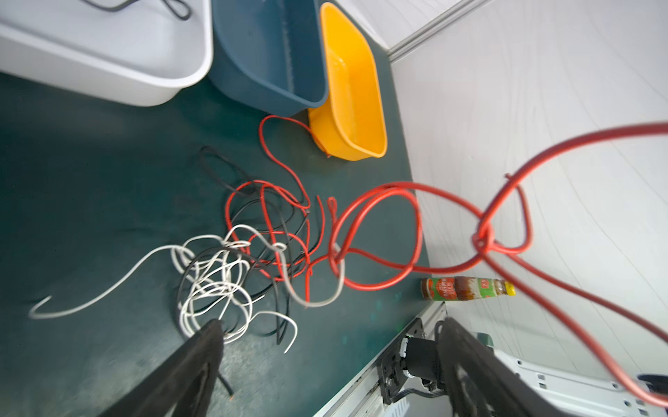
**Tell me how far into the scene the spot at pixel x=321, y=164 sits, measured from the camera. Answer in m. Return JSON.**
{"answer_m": 0.400}

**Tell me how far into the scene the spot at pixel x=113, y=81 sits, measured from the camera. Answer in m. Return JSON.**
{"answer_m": 0.169}

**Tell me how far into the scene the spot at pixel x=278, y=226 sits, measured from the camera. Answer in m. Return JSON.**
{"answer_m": 0.308}

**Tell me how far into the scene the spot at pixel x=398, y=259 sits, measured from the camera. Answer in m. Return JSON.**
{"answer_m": 0.545}

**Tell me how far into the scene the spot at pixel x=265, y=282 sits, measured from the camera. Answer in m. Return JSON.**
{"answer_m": 0.280}

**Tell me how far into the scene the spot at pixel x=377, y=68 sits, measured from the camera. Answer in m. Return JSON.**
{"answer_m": 0.670}

